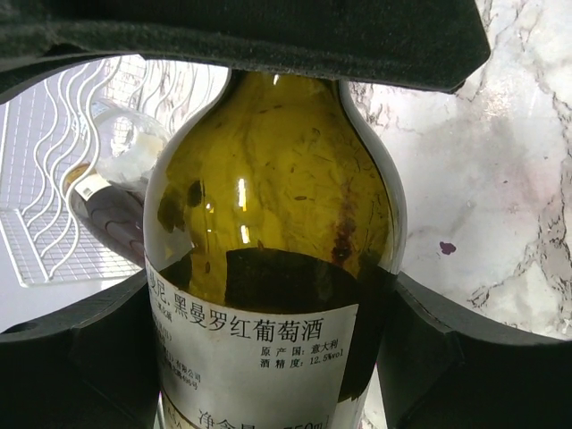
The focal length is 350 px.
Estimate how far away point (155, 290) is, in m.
0.085
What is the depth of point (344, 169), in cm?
7.6
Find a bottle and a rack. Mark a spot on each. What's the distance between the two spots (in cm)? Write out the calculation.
Bottle: at (274, 214), depth: about 7.1 cm
Rack: at (50, 136), depth: about 44.5 cm
Offset across the image: about 32.1 cm
Depth offset = 44.5 - 7.1 = 37.4 cm
Distance = sqrt(offset across the image^2 + depth offset^2) = sqrt(32.1^2 + 37.4^2) = 49.3 cm
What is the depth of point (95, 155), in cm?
34.6
